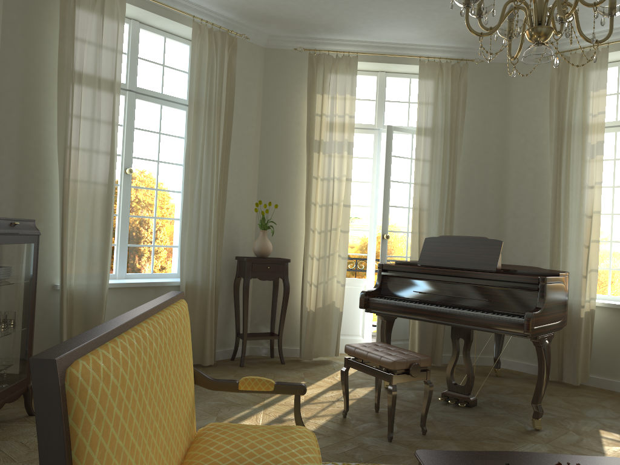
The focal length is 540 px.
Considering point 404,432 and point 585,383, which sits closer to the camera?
point 404,432

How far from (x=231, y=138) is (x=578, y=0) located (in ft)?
14.0

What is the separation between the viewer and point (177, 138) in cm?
567

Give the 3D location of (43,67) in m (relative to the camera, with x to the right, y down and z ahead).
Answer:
(-2.17, -1.34, 4.37)

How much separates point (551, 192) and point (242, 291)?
3.46 metres

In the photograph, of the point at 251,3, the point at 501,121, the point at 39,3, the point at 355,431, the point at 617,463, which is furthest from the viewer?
the point at 501,121

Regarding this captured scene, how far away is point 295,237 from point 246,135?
1262 millimetres

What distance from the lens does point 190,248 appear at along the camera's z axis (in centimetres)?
532

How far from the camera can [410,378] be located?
3.71 metres

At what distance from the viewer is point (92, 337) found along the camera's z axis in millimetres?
1275

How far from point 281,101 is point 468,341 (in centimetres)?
332

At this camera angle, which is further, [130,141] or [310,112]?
[310,112]

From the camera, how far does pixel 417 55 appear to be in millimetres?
6152

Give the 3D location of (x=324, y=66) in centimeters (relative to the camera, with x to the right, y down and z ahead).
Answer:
(16, -182, 591)

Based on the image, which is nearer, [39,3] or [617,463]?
[617,463]

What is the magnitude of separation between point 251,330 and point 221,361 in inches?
21.5

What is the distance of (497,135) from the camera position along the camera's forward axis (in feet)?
20.3

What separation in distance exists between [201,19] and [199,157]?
1.35 metres

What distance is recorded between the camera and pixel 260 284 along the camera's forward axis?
6.08 m

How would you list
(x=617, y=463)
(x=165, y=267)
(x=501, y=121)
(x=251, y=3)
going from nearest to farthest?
(x=617, y=463) < (x=251, y=3) < (x=165, y=267) < (x=501, y=121)

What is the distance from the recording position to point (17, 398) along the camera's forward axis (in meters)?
3.60

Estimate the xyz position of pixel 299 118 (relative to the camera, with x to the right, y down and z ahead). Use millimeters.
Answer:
(-121, -1293, 6114)

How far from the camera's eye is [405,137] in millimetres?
6287
